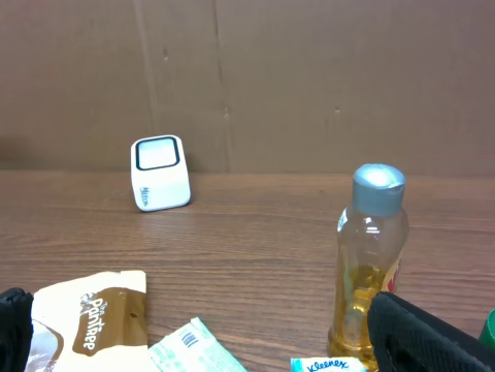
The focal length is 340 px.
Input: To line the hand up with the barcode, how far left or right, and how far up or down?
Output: You'd go 1.7 cm left and 17.0 cm down.
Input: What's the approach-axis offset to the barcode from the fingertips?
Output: Close to 13.3 cm.
